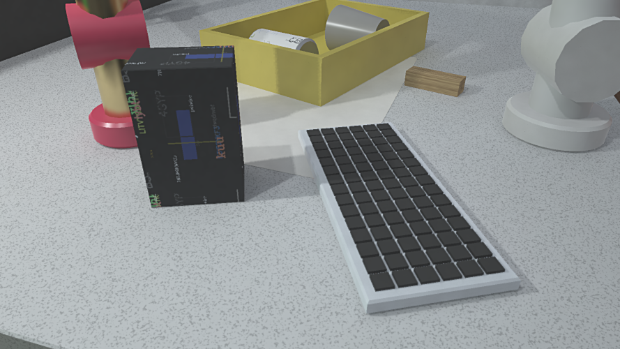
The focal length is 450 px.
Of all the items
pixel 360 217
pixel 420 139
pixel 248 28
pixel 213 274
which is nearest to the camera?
pixel 213 274

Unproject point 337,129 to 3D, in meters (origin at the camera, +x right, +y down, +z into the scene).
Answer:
(0.036, -0.059, 0.584)

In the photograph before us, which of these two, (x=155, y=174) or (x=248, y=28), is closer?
(x=155, y=174)

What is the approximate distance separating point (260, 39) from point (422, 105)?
0.955 ft

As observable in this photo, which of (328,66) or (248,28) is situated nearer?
(328,66)

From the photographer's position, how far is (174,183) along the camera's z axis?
1.490 feet

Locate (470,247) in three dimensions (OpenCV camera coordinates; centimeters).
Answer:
(13.9, 6.3, 39.0)

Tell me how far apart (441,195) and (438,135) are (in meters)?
0.17

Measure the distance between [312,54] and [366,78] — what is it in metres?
0.15

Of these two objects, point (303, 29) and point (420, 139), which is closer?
point (420, 139)

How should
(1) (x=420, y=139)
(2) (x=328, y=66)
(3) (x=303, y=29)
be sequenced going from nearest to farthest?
(1) (x=420, y=139)
(2) (x=328, y=66)
(3) (x=303, y=29)

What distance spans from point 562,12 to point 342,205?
35.3cm

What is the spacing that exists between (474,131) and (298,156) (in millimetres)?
253

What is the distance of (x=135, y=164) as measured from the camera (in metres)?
0.54

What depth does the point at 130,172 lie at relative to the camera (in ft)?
1.73

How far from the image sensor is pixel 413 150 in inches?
21.40

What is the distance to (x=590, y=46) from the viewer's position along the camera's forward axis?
508mm

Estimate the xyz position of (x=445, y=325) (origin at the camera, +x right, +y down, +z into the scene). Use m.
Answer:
(0.103, 0.115, 0.341)

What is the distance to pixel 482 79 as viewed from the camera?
31.39 inches

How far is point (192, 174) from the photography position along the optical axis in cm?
45.1

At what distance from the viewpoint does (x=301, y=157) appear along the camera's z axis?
556mm

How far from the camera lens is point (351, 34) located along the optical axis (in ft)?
2.75

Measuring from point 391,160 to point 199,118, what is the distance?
0.22 m
